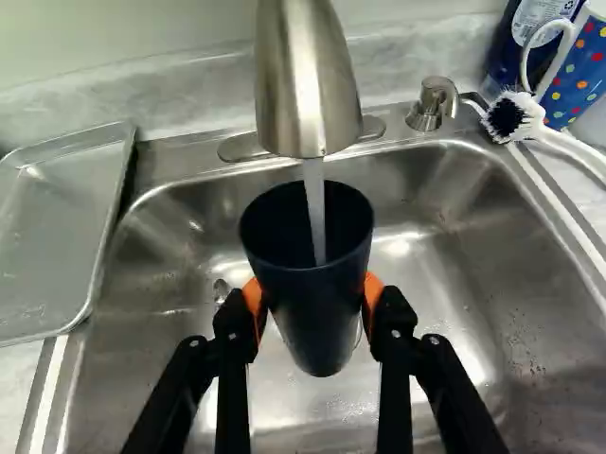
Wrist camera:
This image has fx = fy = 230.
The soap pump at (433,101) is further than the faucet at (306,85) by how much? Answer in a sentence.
From the viewpoint, the soap pump at (433,101) is farther than the faucet at (306,85) by approximately 227 mm.
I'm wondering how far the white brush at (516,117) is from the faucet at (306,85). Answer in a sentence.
The white brush at (516,117) lies at a distance from the faucet at (306,85) of about 343 mm.
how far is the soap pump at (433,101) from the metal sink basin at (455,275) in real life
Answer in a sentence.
The distance of the metal sink basin at (455,275) from the soap pump at (433,101) is about 299 mm.
